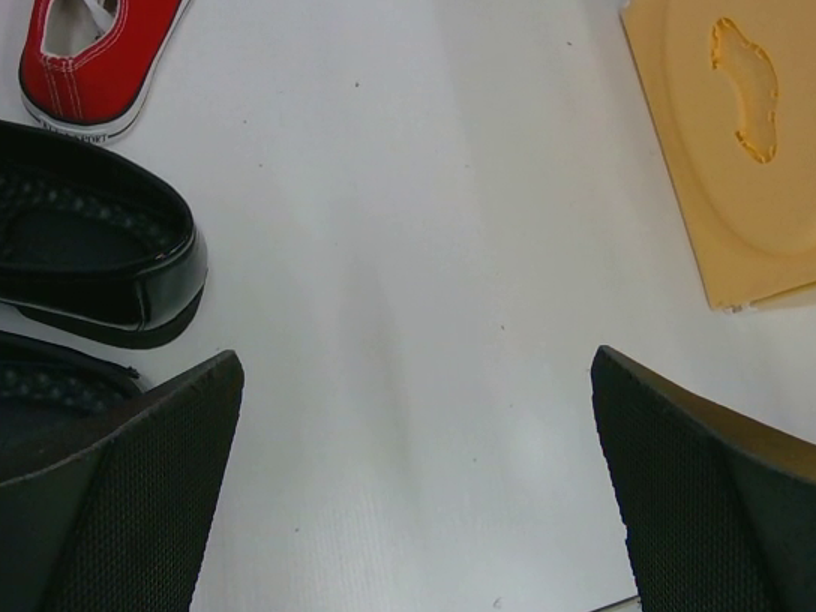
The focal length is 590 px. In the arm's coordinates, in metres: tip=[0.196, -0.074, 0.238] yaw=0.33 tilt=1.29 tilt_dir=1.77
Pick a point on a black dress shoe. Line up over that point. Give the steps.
Black dress shoe: pixel (47, 224)
Spot straight below the gripper: (252, 453)
Gap right in the image: about -0.124 m
Gap up in the image: about 0.107 m
Image right, in the arm's axes = (cos(yaw), sin(yaw)) = (cos(0.33), sin(0.33)) = (0.946, 0.324)
Image up, in the arm's axes = (-sin(yaw), cos(yaw)) = (-0.324, 0.946)
Move = gap right * image right + gap up * image up = -0.124 * (0.946, 0.324) + 0.107 * (-0.324, 0.946) = (-0.152, 0.061) m
Goal = tip + move = (0.196, -0.074) + (-0.152, 0.061) = (0.044, -0.013) m
Length of the move = sqrt((-0.152)^2 + 0.061^2) = 0.164 m
Lined up already (within 0.02 m)? 0.164 >= 0.02, so no
